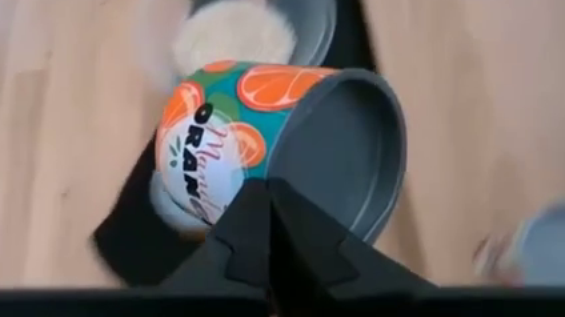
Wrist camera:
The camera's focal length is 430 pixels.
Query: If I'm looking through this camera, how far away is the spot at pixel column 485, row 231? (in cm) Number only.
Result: 28.6
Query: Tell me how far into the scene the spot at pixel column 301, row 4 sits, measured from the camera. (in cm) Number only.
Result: 35.2
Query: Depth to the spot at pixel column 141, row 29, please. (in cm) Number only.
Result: 33.0
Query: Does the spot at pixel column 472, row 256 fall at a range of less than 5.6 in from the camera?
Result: no
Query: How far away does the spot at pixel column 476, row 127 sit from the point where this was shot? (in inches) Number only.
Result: 12.2
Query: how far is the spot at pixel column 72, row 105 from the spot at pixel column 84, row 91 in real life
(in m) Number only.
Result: 0.017
